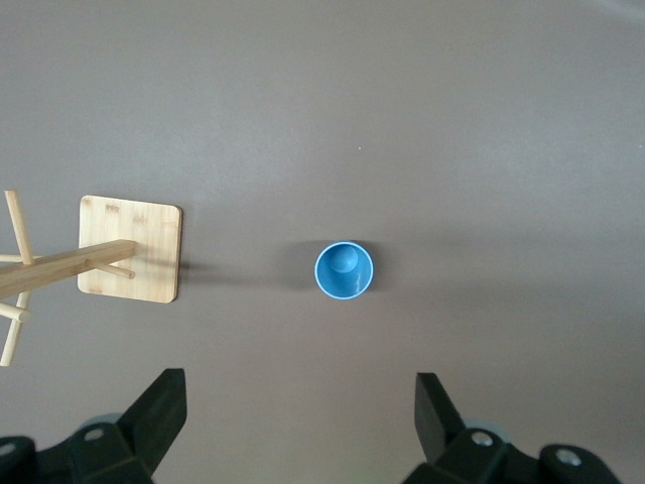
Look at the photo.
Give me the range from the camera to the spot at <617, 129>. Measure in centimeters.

59.7 cm or so.

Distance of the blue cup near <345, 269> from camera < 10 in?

No.

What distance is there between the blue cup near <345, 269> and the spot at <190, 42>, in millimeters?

They're about 423 mm apart.

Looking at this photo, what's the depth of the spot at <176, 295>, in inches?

Its depth is about 25.5 in.

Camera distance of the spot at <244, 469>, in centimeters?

The depth is 68.9 cm.

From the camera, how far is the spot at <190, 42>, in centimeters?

I'd estimate 59.2 cm.

